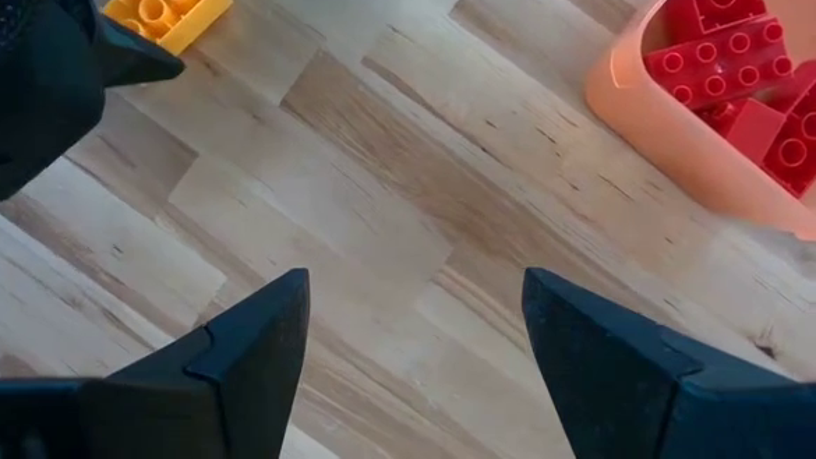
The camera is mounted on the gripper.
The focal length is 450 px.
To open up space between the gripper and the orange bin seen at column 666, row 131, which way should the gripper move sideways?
left

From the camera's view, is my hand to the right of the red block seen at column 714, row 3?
no

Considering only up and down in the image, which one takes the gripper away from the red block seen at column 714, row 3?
down

